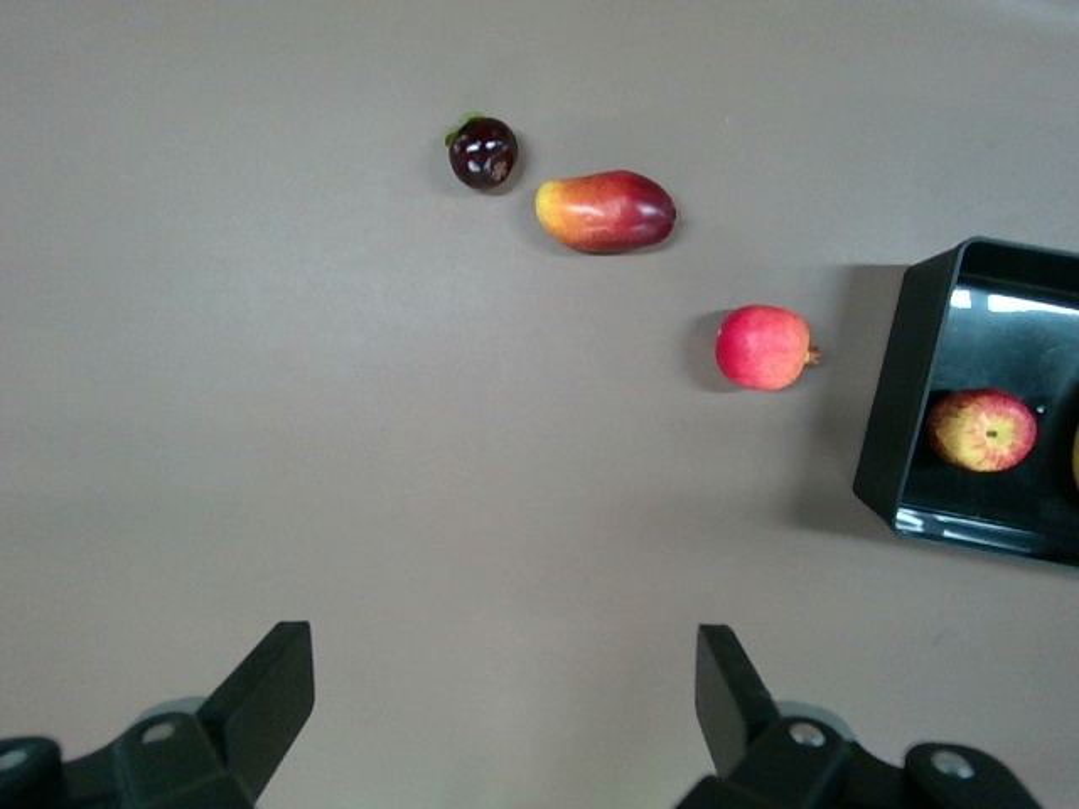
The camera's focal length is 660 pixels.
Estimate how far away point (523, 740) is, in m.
0.672
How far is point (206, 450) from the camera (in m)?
0.656
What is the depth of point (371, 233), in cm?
62.1
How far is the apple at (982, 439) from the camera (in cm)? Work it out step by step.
Physical size ≈ 7.0 cm
Opposite edges: (982, 390), (982, 472)
Size in pixels = 472 - 390 = 82 px
Distance from the camera = focal length × physical size / size in pixels = 660 × 7.0 / 82 = 56.3 cm
